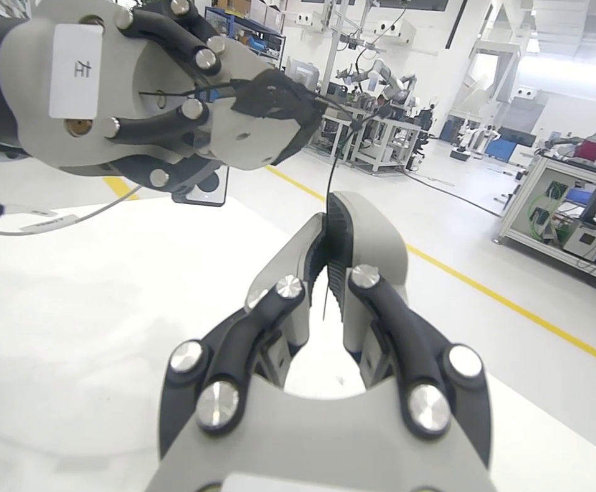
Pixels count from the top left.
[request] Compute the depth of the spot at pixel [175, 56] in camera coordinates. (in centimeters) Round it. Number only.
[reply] 12
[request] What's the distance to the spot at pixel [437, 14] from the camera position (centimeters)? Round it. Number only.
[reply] 478
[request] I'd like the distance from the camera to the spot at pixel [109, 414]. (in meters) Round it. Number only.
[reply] 0.29
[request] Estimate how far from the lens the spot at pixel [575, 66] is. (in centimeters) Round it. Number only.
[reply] 432
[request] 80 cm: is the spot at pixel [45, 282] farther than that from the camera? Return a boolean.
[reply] false
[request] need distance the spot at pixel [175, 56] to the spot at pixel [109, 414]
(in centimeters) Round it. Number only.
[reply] 31
